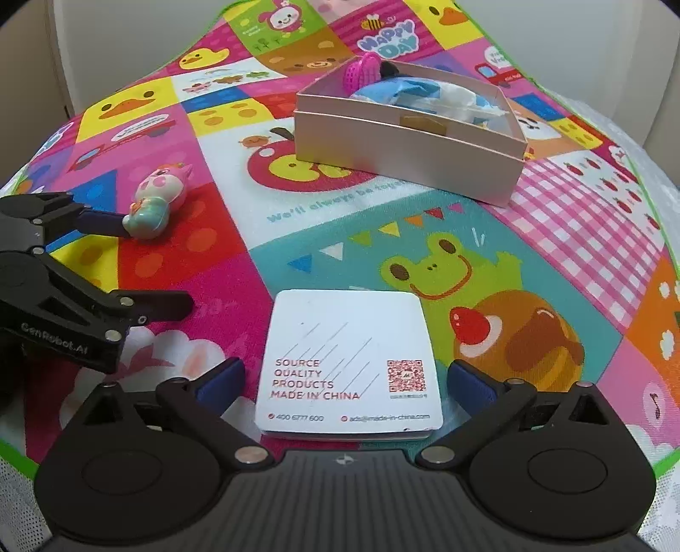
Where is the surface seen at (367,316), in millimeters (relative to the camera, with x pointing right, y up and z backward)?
(10, -15, -144)

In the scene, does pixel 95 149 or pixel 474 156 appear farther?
pixel 95 149

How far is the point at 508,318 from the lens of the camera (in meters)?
0.173

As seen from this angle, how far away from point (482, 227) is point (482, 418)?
0.648ft

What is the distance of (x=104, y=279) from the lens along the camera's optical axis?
176 millimetres

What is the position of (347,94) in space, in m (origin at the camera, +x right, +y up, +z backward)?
(0.002, 0.221, -0.320)

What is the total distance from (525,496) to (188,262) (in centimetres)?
20.8

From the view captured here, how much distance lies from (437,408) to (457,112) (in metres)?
0.234

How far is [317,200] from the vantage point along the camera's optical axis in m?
0.240

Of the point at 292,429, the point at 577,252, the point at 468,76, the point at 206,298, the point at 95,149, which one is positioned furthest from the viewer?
the point at 468,76

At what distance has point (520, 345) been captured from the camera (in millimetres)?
161

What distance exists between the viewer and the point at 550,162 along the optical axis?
1.074ft

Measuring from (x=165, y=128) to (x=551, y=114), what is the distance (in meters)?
0.689

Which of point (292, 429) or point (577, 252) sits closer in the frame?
point (292, 429)

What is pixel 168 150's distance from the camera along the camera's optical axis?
0.285 metres

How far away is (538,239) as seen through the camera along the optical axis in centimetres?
22.7

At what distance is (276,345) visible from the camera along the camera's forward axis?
13.3 centimetres

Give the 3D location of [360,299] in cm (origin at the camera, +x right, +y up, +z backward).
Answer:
(0.7, -0.7, -15.1)

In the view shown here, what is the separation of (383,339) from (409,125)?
0.594 feet

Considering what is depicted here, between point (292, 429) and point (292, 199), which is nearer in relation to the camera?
point (292, 429)

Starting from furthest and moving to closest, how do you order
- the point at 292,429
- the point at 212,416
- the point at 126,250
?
the point at 126,250 → the point at 292,429 → the point at 212,416

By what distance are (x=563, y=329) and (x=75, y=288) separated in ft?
0.911

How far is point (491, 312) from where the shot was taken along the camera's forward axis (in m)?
0.177
